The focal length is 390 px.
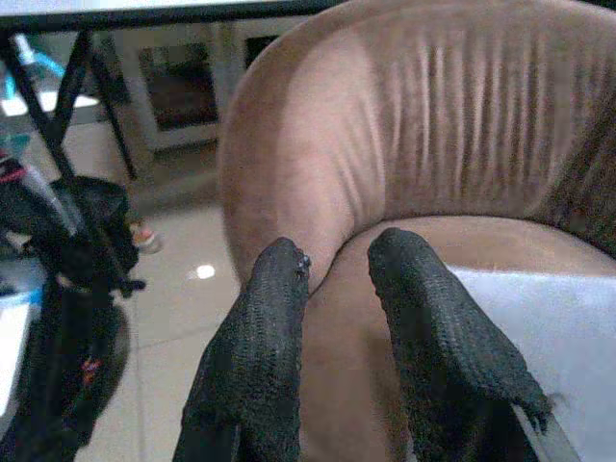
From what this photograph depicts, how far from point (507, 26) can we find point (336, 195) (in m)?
0.409

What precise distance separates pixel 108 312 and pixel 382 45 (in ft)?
2.676

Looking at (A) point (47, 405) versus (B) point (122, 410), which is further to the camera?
(B) point (122, 410)

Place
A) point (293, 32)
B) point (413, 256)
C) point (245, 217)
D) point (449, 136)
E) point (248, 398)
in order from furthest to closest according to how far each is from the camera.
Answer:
point (449, 136) → point (293, 32) → point (245, 217) → point (413, 256) → point (248, 398)

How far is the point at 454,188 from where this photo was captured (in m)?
0.724

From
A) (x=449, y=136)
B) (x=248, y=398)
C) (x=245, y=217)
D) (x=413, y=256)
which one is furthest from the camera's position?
(x=449, y=136)

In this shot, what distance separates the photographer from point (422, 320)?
0.069 m

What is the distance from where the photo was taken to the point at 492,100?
2.173 ft

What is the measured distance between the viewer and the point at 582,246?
0.720 m

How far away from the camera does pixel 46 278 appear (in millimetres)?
853

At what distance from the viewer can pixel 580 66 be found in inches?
25.12

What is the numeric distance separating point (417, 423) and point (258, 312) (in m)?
0.035

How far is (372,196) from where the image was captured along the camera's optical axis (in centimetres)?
68.5

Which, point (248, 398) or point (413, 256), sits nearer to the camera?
point (248, 398)

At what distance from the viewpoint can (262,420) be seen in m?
0.058

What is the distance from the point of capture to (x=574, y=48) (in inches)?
25.14

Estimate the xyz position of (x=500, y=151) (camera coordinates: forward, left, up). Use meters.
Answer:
(0.691, -0.337, 0.141)

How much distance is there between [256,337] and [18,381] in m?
0.873

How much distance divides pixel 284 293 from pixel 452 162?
0.685 meters

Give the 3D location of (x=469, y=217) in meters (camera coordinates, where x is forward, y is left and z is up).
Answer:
(0.766, -0.310, 0.027)

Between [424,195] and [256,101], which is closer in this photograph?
[256,101]

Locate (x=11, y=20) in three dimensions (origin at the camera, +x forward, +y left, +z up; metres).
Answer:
(0.561, 0.435, 0.304)

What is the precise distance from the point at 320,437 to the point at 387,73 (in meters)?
0.542
